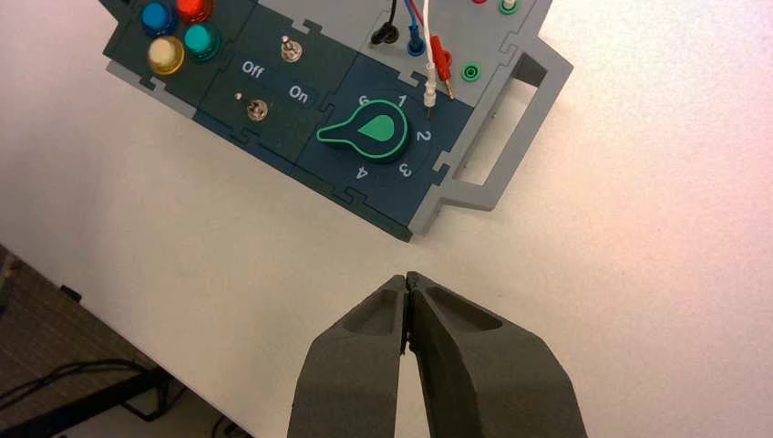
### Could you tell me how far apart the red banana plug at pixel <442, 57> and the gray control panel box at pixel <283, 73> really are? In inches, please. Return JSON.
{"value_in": 4.9}

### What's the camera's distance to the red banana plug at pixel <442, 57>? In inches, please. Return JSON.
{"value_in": 10.6}

